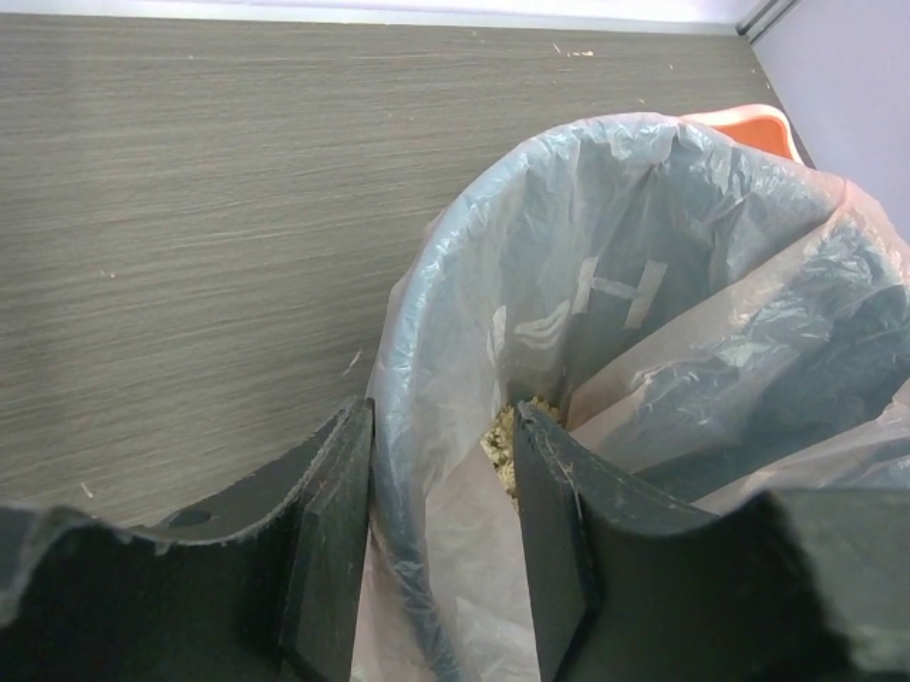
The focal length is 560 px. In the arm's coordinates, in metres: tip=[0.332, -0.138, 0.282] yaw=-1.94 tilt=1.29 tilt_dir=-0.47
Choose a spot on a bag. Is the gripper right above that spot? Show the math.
Bag: pixel (620, 226)
Where the gripper would land: (317, 512)
Offset right in the picture: about 0.089 m
Offset up in the picture: about 0.099 m
Picture right, in the arm's axes = (cos(yaw), sin(yaw)) = (cos(-1.94), sin(-1.94)) = (-0.361, -0.933)
Picture up, in the arm's axes = (-sin(yaw), cos(yaw)) = (0.933, -0.361)
Move = offset right * picture right + offset up * picture up = 0.089 * (-0.361, -0.933) + 0.099 * (0.933, -0.361) = (0.060, -0.119) m
Target = tip + move = (0.332, -0.138) + (0.060, -0.119) = (0.392, -0.257) m
Length of the move = sqrt(0.060^2 + (-0.119)^2) = 0.133 m
Lined up (within 0.02 m)? 0.133 >= 0.02, so no
